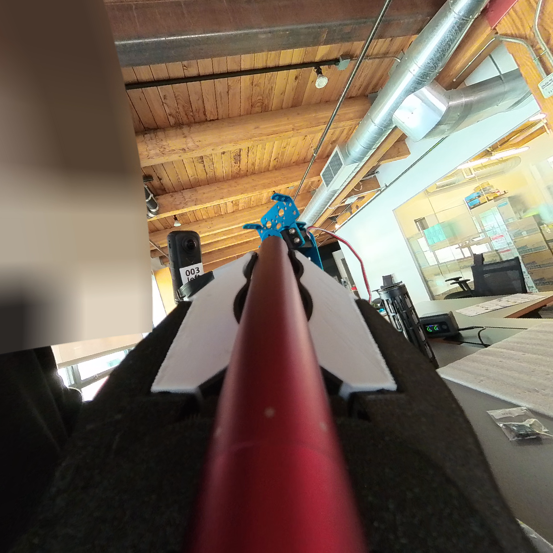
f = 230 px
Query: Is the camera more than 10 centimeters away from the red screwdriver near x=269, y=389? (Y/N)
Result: N
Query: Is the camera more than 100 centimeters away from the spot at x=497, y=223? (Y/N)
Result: Y
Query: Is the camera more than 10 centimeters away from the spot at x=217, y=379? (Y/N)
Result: N
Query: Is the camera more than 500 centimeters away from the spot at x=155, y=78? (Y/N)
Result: N
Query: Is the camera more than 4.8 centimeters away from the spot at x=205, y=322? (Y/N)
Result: Y
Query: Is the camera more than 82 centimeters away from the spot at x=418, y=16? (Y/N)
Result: Y
